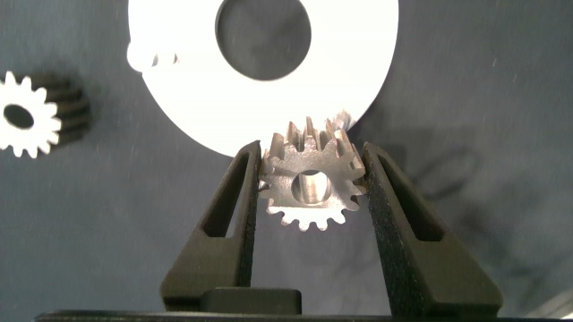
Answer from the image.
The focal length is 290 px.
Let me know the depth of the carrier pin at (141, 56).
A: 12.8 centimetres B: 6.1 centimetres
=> A
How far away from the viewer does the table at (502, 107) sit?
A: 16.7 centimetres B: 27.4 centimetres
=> A
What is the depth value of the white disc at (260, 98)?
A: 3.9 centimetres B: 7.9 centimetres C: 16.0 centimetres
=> C
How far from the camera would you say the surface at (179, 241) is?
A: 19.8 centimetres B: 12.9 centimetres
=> A
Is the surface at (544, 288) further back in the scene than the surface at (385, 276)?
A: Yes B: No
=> A
